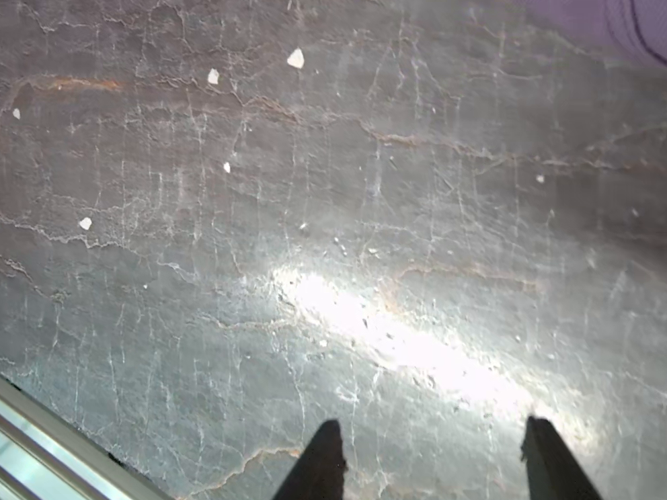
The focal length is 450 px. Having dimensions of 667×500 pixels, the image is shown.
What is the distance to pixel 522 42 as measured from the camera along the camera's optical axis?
17.0 cm

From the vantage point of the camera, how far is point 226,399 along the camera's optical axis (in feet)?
0.879

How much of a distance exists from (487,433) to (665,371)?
0.079 metres

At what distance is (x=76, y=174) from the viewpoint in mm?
302

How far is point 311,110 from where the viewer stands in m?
0.222

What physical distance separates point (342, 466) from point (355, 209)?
0.129 m

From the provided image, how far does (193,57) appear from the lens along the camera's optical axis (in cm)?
25.1

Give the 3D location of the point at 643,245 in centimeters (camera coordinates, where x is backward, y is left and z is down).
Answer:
(-15.8, -12.2, -0.1)

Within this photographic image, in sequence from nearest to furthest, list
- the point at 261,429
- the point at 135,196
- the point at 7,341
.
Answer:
the point at 261,429, the point at 135,196, the point at 7,341

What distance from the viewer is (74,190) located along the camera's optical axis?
0.304 m

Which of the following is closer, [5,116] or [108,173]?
[108,173]

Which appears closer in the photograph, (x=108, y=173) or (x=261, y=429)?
(x=261, y=429)

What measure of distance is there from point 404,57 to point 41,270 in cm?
25.8

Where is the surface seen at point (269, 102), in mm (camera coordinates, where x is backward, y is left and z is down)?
(-232, 30, -70)

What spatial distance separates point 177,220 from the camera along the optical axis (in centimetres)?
27.0

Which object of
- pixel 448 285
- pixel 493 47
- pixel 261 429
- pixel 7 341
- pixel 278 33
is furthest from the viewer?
pixel 7 341

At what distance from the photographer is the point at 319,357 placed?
237 millimetres

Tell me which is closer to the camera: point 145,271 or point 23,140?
point 145,271

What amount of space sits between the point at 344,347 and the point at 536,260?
100 millimetres

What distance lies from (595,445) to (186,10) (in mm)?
278

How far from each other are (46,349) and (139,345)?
0.245ft

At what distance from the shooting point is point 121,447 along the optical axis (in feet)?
1.015

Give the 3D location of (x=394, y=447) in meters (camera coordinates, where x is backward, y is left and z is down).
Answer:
(-0.223, -0.031, 0.086)
